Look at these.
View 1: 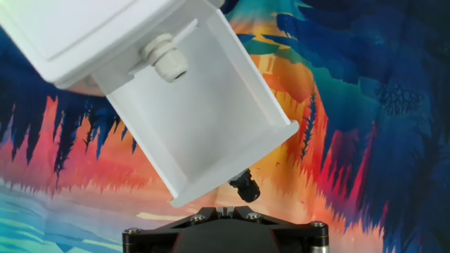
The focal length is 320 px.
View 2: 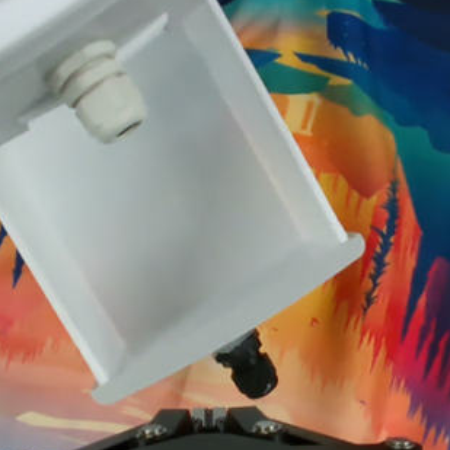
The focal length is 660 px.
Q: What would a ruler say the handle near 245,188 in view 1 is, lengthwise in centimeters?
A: about 3.7 cm
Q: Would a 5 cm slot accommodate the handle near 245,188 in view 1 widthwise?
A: yes
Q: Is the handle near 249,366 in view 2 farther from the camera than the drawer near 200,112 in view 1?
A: no
